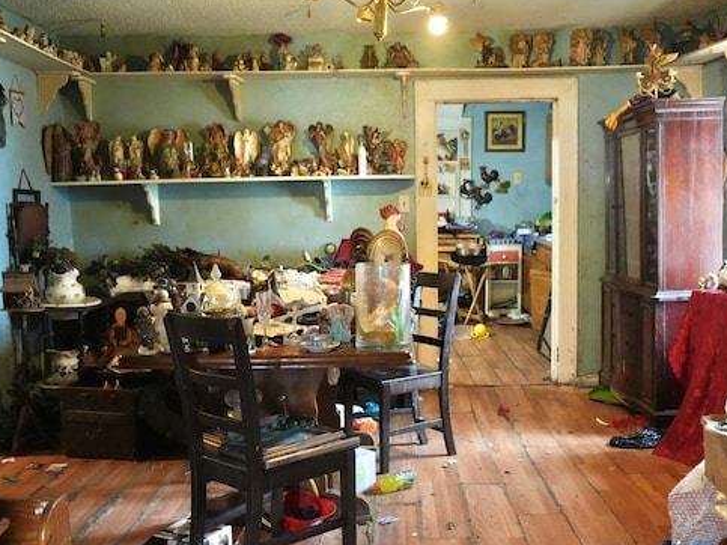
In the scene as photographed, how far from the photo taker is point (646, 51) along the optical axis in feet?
17.0

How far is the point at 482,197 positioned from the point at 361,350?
6125mm

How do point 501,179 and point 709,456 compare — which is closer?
point 709,456

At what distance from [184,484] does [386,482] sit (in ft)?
3.01

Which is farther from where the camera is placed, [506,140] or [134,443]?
[506,140]

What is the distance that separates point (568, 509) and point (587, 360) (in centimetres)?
230

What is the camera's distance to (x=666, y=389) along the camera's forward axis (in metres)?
4.21

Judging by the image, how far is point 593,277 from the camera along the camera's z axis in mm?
5349

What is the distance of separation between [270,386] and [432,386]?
1058 millimetres

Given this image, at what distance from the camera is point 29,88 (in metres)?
4.92

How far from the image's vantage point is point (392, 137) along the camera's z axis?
5.36 m

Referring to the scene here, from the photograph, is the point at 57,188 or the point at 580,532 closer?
the point at 580,532

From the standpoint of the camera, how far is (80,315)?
4.49 m

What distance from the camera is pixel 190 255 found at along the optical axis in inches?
202

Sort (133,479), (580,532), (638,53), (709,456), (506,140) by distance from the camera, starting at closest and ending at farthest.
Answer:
(709,456) < (580,532) < (133,479) < (638,53) < (506,140)

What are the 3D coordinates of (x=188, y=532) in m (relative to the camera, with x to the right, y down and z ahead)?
(-0.60, 0.90, 2.86)

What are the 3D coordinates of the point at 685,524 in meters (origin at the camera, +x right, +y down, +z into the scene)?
(0.96, 0.75, 2.38)

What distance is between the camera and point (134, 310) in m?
4.93

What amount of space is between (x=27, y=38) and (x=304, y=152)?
1.72m

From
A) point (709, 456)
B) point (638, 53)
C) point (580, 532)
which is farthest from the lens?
point (638, 53)

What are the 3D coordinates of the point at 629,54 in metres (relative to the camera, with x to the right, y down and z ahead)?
(1.70, -1.39, 5.17)

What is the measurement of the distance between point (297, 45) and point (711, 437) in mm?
4066

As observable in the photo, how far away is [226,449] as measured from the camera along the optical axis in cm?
256
